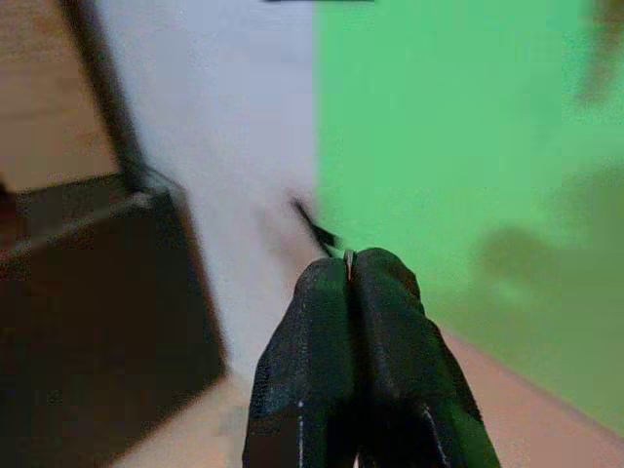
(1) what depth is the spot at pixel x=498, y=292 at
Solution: 10.4 in from the camera.
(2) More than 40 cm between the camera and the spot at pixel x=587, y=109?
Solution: No.
